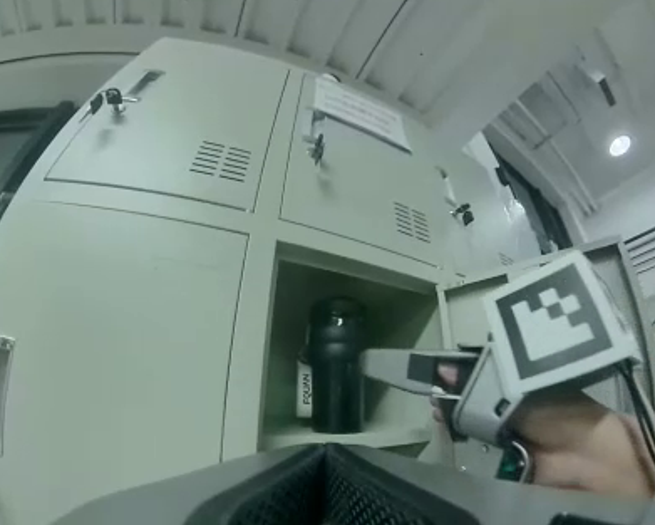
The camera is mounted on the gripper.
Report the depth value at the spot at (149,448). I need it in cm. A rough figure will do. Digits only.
15
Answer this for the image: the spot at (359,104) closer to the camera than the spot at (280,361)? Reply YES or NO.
NO.
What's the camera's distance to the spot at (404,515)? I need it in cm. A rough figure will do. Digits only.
5
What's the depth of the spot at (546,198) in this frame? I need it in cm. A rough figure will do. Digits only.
485
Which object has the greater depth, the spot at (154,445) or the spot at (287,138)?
spot at (287,138)
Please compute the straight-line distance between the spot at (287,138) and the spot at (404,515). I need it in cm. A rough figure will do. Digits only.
44
